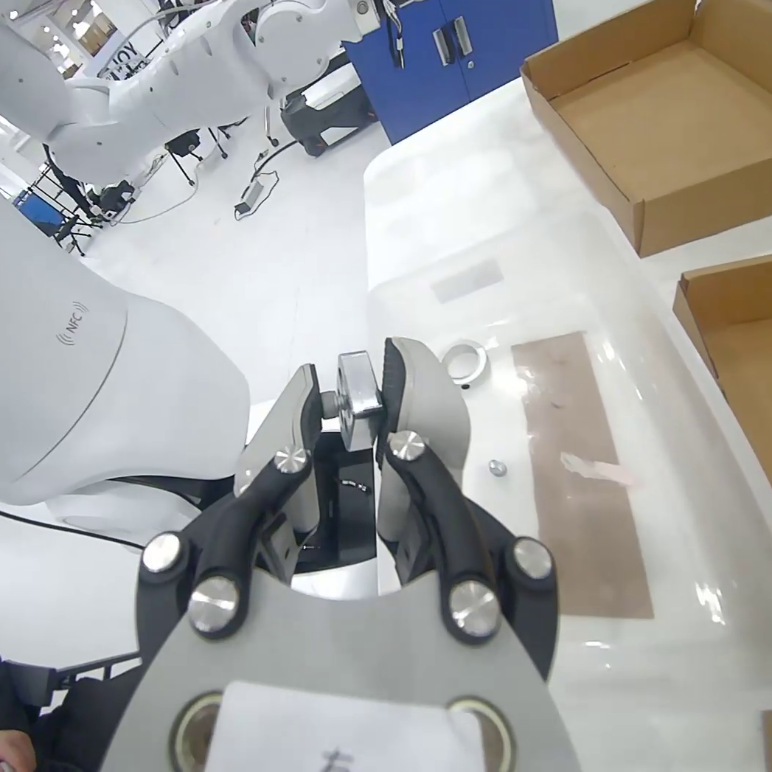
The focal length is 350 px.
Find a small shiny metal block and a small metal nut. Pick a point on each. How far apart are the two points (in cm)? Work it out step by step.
Small shiny metal block: at (358, 402), depth ≈ 11.3 cm
Small metal nut: at (498, 467), depth ≈ 28.8 cm
Offset across the image ≈ 14.2 cm
Depth offset = 28.8 − 11.3 = 17.5 cm
Straight-line distance = √(offset across the image² + depth offset²) = √(14.2² + 17.5²) = 22.5 cm
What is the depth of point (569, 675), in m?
0.21
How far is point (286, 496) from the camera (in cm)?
8.0
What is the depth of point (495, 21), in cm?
102.2
